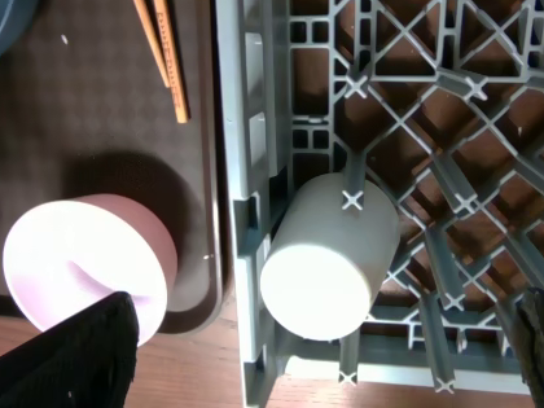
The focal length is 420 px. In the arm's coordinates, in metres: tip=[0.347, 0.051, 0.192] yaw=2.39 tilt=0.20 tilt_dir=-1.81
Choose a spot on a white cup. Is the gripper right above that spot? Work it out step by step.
White cup: at (336, 244)
Spot straight below the gripper: (347, 160)
Gap right in the picture ~ -0.003 m
Gap up in the picture ~ -0.029 m
Picture right, in the arm's axes = (cos(yaw), sin(yaw)) = (cos(2.39), sin(2.39)) = (-0.731, 0.683)
Picture up, in the arm's axes = (-sin(yaw), cos(yaw)) = (-0.683, -0.731)
Move = gap right * picture right + gap up * picture up = -0.003 * (-0.731, 0.683) + (-0.029) * (-0.683, -0.731) = (0.022, 0.019) m
Target = tip + move = (0.347, 0.051) + (0.022, 0.019) = (0.369, 0.070) m
Length of the move = sqrt(0.022**2 + 0.019**2) = 0.029 m
Lined up (within 0.02 m)? 0.029 >= 0.02, so no
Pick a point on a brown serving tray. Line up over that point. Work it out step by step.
Brown serving tray: at (53, 128)
Spot straight below the gripper: (347, 160)
Gap right in the picture ~ -0.220 m
Gap up in the picture ~ 0.011 m
Picture right, in the arm's axes = (cos(yaw), sin(yaw)) = (cos(2.39), sin(2.39)) = (-0.731, 0.683)
Picture up, in the arm's axes = (-sin(yaw), cos(yaw)) = (-0.683, -0.731)
Move = gap right * picture right + gap up * picture up = -0.220 * (-0.731, 0.683) + 0.011 * (-0.683, -0.731) = (0.153, -0.158) m
Target = tip + move = (0.347, 0.051) + (0.153, -0.158) = (0.500, -0.107) m
Length of the move = sqrt(0.153**2 + (-0.158)**2) = 0.220 m
Lined up before the move (within 0.02 m)? 0.220 >= 0.02, so no
